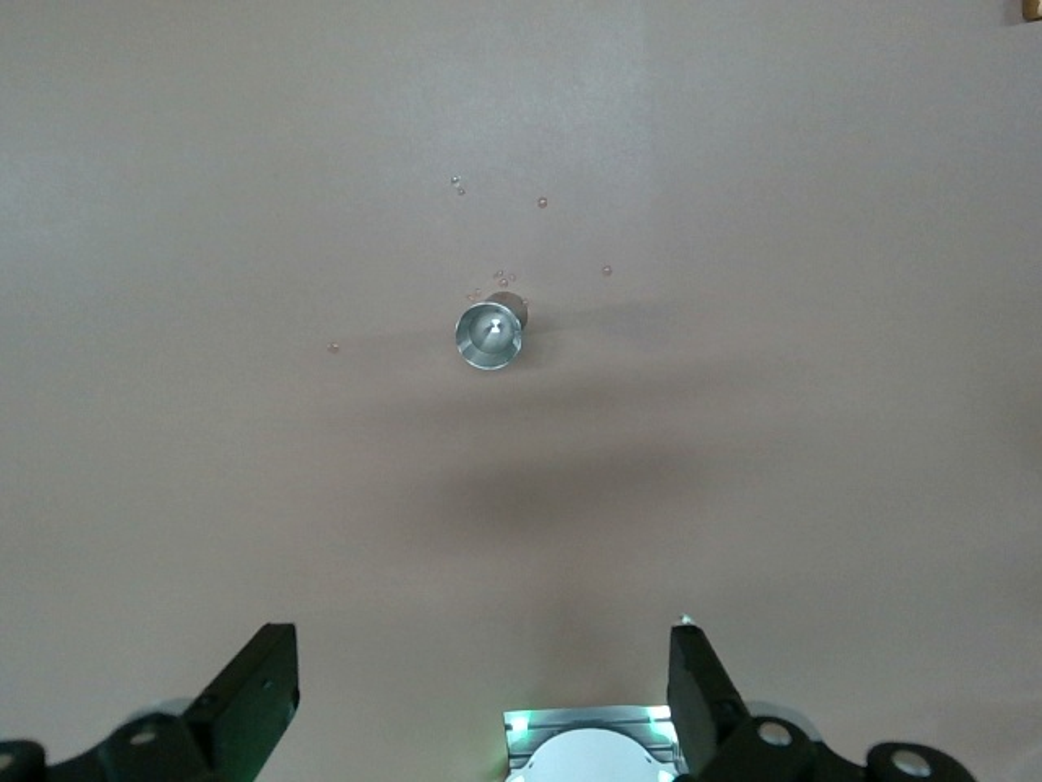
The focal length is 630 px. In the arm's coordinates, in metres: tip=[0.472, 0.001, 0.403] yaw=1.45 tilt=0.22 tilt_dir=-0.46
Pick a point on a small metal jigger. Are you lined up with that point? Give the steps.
Small metal jigger: pixel (490, 334)
Going straight down, the gripper lands at: (549, 333)
Offset right in the picture ~ -0.037 m
Offset up in the picture ~ 0.021 m
Picture right, in the arm's axes = (cos(yaw), sin(yaw)) = (cos(1.45), sin(1.45)) = (0.121, 0.993)
Picture up, in the arm's axes = (-sin(yaw), cos(yaw)) = (-0.993, 0.121)
Move = offset right * picture right + offset up * picture up = -0.037 * (0.121, 0.993) + 0.021 * (-0.993, 0.121) = (-0.025, -0.034) m
Goal = tip + move = (0.472, 0.001) + (-0.025, -0.034) = (0.447, -0.033) m
Distance to move = sqrt((-0.025)**2 + (-0.034)**2) = 0.042 m
Lined up (within 0.02 m)? 0.042 >= 0.02, so no
